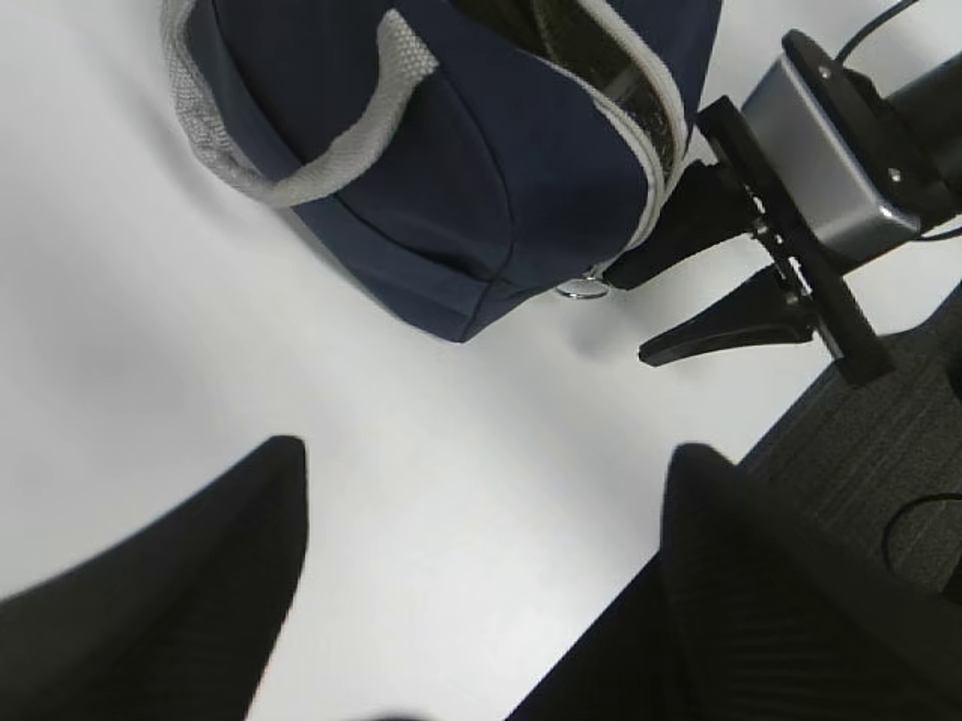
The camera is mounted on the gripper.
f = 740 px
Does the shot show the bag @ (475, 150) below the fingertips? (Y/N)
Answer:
N
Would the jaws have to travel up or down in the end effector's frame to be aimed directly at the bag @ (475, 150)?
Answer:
up
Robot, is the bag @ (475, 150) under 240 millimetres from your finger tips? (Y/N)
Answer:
Y
